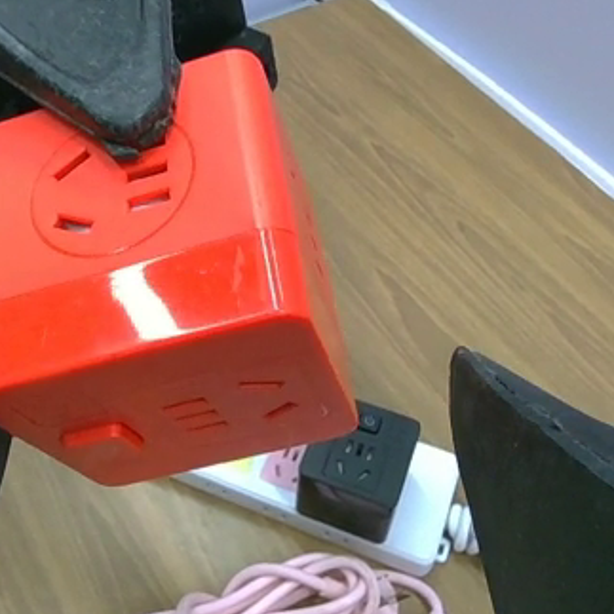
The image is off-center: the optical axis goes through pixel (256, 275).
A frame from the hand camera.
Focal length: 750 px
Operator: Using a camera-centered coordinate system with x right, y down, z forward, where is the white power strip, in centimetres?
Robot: [9.8, 16.5, 46.0]
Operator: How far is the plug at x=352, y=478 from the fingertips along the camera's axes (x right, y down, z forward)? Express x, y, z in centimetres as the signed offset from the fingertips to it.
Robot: [6.0, 9.6, 27.6]
